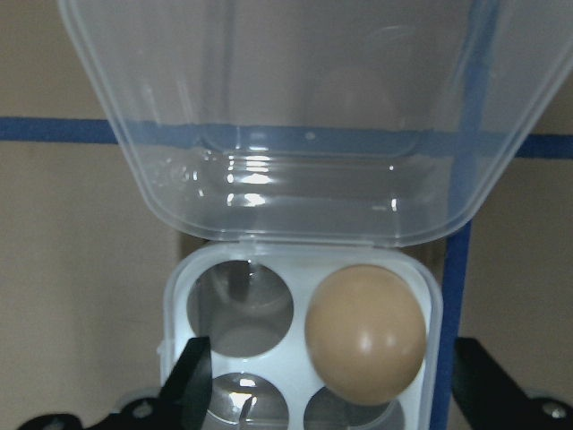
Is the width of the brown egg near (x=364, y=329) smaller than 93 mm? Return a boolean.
True
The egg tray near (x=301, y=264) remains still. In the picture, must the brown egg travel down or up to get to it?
up
